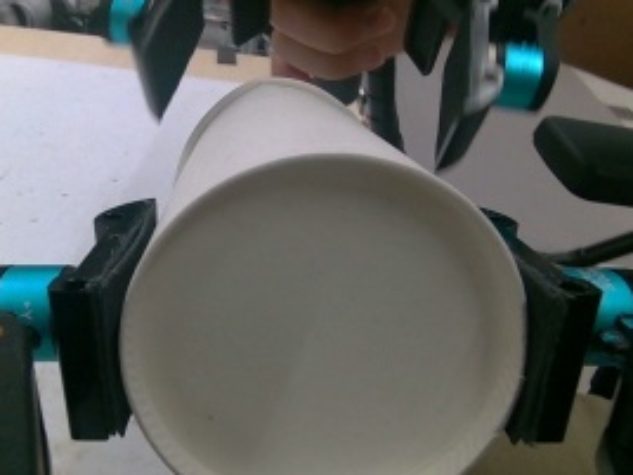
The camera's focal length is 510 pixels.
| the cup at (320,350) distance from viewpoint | 7.7 centimetres |
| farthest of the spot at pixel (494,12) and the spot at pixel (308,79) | the spot at pixel (308,79) |
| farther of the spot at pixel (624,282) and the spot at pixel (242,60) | the spot at pixel (242,60) |
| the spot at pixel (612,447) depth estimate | 7.7 centimetres |
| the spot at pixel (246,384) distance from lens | 7.6 centimetres |
